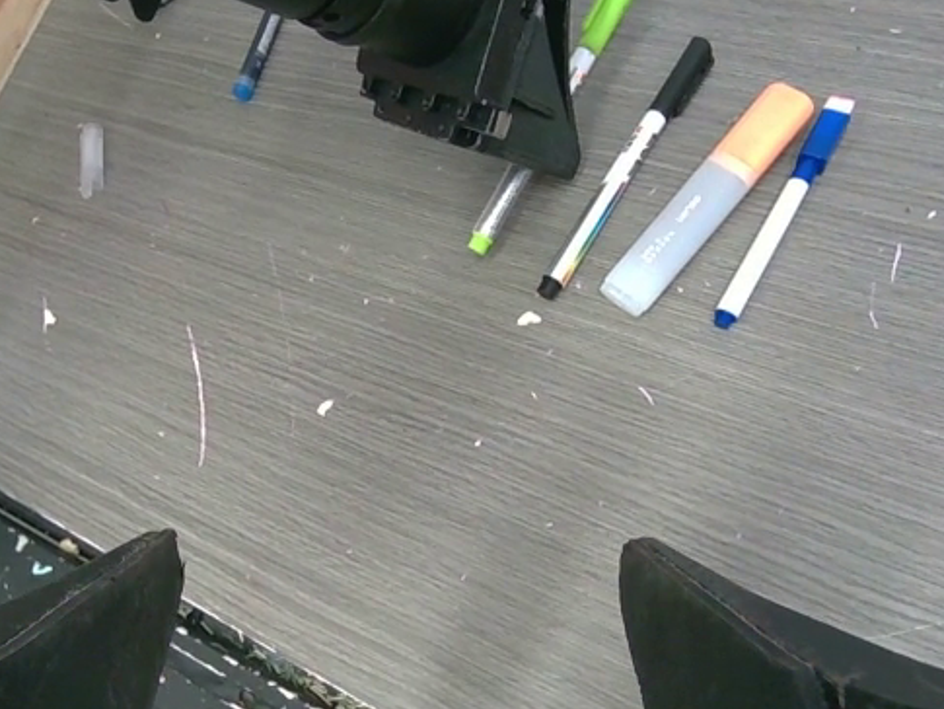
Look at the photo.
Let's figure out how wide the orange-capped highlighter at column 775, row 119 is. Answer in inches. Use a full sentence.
The width across the orange-capped highlighter at column 775, row 119 works out to 0.9 inches.
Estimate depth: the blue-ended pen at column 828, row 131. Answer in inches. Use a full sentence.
Relative to the camera, the blue-ended pen at column 828, row 131 sits at a depth of 12.6 inches.
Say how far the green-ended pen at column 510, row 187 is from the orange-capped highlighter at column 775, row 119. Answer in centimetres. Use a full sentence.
From the green-ended pen at column 510, row 187 to the orange-capped highlighter at column 775, row 119 it is 11.6 centimetres.
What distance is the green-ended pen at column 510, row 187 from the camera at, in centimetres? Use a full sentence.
The green-ended pen at column 510, row 187 lies at roughly 36.0 centimetres from the camera.
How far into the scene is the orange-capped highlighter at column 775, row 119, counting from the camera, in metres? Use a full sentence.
The orange-capped highlighter at column 775, row 119 appears at a camera distance of 0.323 metres.
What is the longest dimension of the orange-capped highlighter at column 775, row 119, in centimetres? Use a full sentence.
In the real world, the longest dimension of the orange-capped highlighter at column 775, row 119 is about 11.7 centimetres.
